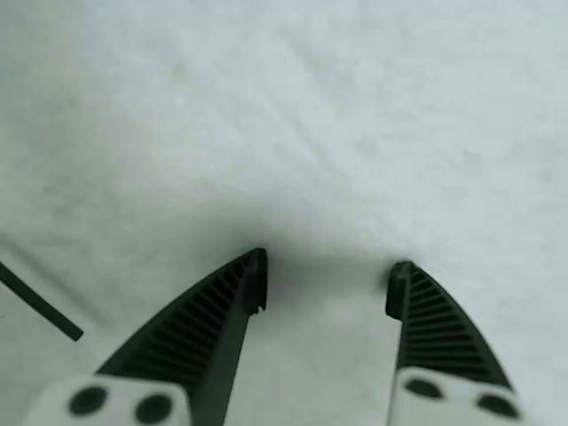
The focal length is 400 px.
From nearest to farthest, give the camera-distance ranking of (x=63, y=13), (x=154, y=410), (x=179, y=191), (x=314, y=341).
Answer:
(x=154, y=410)
(x=63, y=13)
(x=179, y=191)
(x=314, y=341)

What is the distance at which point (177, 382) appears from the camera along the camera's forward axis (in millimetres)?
76

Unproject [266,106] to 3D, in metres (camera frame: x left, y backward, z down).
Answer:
(0.003, -0.102, -0.026)

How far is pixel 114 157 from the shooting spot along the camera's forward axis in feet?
0.361

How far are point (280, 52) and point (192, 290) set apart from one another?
0.202ft

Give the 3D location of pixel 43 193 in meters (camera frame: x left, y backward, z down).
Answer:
(0.068, -0.116, -0.004)

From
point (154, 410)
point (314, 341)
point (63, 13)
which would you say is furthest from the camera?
point (314, 341)

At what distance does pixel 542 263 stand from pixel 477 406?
0.067 metres

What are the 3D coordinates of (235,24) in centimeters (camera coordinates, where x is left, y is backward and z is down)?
(1.0, -9.3, -4.2)

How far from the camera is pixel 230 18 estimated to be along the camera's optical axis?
9.3 cm

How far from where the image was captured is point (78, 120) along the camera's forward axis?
105mm

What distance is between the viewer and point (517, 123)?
10.2 cm

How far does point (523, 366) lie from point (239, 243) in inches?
4.17

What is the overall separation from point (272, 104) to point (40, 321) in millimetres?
111

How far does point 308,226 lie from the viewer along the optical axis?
0.118 meters

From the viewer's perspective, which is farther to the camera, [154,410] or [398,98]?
[398,98]

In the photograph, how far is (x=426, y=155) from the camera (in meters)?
0.106

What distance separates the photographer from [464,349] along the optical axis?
0.288ft

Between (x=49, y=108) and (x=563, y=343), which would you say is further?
(x=563, y=343)

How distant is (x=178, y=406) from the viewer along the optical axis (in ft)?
0.216

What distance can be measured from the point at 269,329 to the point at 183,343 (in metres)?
0.056

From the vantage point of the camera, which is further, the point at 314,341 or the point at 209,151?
the point at 314,341

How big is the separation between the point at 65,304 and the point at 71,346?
0.065ft
